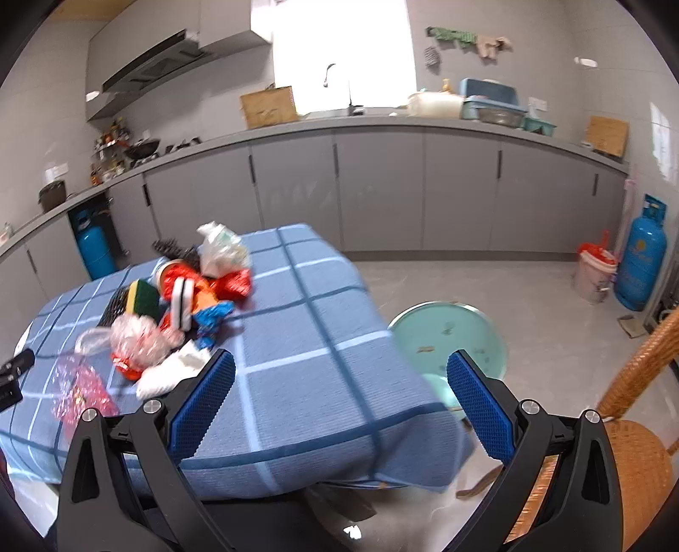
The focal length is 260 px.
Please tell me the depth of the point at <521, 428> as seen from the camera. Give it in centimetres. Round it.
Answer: Roughly 6 centimetres
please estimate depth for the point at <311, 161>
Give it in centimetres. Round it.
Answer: Roughly 117 centimetres
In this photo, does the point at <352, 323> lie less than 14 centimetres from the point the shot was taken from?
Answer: Nope
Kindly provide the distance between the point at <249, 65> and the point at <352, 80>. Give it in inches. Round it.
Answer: Roughly 30 inches
